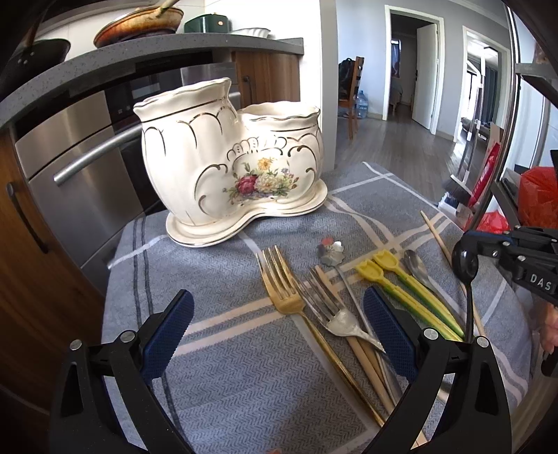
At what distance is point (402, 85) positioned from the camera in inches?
125.34

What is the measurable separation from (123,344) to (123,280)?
0.166m

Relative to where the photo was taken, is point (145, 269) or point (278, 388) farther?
point (145, 269)

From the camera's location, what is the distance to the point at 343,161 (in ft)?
4.942

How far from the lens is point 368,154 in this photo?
163.7 cm

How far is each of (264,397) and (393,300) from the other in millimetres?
128

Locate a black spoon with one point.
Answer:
(466,262)

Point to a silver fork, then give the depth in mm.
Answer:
(328, 307), 158 mm

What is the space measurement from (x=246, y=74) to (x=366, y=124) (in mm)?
2451

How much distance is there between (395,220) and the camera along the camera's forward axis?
0.230m

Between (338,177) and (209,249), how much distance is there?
0.212 m

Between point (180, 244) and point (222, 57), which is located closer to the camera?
point (180, 244)

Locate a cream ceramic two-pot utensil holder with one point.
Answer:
(230, 157)

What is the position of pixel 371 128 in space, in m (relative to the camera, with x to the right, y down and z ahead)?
(1.157, -1.274, 2.285)

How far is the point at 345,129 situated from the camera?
2.176 meters

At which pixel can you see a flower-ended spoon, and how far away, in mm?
(331, 251), 201 mm

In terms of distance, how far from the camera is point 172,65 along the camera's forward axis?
1.209 feet

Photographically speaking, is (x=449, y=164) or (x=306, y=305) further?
(x=449, y=164)

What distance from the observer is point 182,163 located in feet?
0.457

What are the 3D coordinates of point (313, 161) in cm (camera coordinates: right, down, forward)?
(3.1, -6.3, 18.6)

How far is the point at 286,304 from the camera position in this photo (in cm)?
16.0

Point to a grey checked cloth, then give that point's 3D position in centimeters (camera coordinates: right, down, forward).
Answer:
(227, 286), at (-4.5, 4.9, 18.0)

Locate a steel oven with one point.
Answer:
(80,168)
